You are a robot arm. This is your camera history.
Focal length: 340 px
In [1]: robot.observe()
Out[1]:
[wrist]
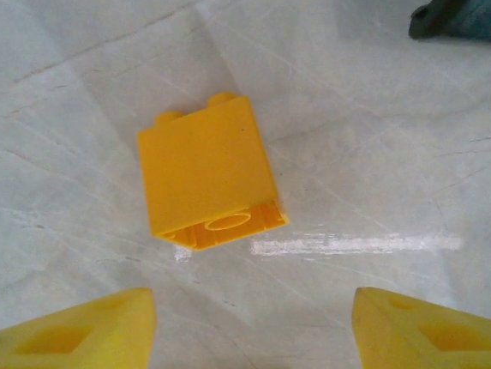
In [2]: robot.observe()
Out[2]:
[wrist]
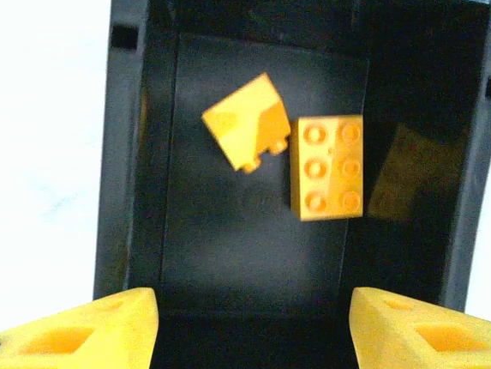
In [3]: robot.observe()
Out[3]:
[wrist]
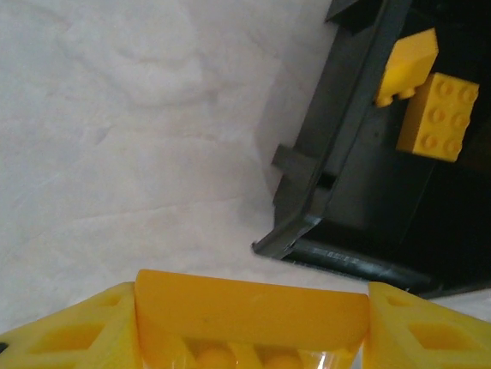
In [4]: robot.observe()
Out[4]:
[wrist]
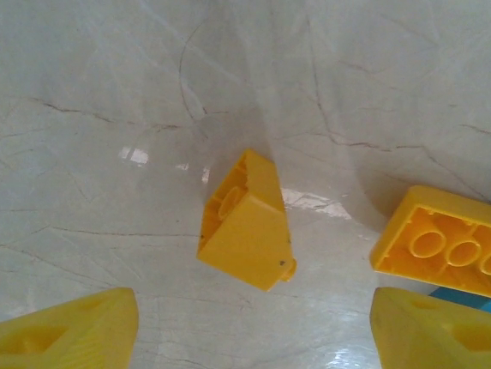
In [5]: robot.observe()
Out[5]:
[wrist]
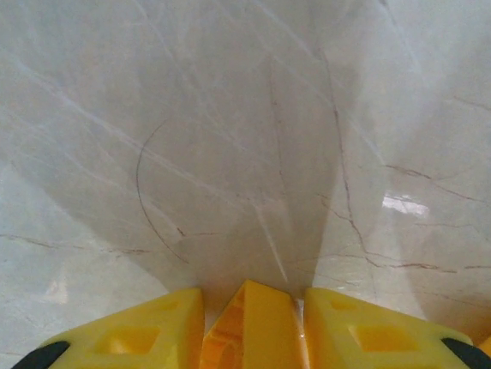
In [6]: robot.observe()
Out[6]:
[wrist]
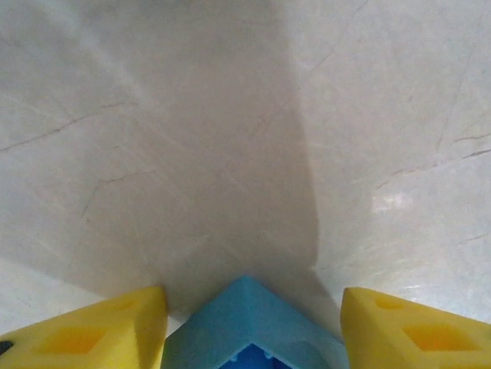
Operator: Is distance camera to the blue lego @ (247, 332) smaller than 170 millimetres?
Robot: yes
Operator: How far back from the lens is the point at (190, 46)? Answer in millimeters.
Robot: 64 millimetres
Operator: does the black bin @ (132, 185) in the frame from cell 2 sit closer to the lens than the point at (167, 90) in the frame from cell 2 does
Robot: yes
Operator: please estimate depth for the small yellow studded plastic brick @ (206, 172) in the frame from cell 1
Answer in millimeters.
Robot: 83 millimetres
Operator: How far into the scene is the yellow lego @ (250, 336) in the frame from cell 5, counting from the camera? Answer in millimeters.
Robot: 73 millimetres
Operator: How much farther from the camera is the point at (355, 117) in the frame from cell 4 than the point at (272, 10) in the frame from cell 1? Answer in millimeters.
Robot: 30 millimetres
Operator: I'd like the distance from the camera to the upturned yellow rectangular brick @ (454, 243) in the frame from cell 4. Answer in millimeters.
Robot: 121 millimetres
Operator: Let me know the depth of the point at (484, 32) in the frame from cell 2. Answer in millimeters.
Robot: 103 millimetres
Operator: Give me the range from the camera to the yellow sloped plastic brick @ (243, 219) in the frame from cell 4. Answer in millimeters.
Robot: 102 millimetres
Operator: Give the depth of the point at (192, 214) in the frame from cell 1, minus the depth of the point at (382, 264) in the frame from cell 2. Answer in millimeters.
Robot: -68 millimetres
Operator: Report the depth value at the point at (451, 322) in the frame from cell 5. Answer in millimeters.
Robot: 97 millimetres
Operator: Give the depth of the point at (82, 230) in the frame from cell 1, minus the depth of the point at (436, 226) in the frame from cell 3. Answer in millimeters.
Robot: -94 millimetres
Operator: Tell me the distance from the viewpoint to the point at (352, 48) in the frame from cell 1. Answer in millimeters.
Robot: 93 millimetres
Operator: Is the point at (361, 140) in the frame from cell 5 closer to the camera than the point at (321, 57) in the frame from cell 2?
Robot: yes
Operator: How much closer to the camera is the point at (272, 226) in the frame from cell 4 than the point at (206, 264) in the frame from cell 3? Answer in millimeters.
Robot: 117 millimetres
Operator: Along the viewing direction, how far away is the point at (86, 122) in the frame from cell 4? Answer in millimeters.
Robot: 119 millimetres
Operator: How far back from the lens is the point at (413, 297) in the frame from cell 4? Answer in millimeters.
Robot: 81 millimetres
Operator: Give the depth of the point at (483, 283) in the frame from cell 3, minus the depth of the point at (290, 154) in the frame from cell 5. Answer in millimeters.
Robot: 101 millimetres
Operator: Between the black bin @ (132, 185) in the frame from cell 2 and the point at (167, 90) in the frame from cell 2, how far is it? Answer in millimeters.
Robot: 57 millimetres
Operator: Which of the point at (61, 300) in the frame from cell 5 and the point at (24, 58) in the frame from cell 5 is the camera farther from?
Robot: the point at (61, 300) in the frame from cell 5
